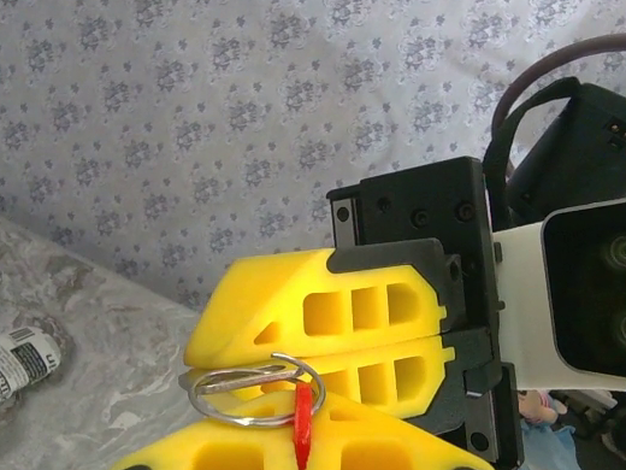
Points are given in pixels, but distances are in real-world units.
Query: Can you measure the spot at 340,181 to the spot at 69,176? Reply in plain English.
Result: Straight-line distance, the spot at 340,181 to the spot at 69,176: 421 mm.
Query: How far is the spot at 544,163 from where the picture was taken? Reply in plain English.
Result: The image puts the spot at 544,163 at a depth of 198 mm.
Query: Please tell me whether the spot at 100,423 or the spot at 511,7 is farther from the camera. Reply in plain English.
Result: As for the spot at 100,423 and the spot at 511,7, the farther away is the spot at 511,7.
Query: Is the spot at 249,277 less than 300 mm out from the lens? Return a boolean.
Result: true
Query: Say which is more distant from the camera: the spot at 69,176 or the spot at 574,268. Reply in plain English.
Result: From the camera's viewpoint, the farther of the spot at 69,176 and the spot at 574,268 is the spot at 69,176.
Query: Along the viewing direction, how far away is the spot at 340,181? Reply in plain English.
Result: The depth of the spot at 340,181 is 724 mm.
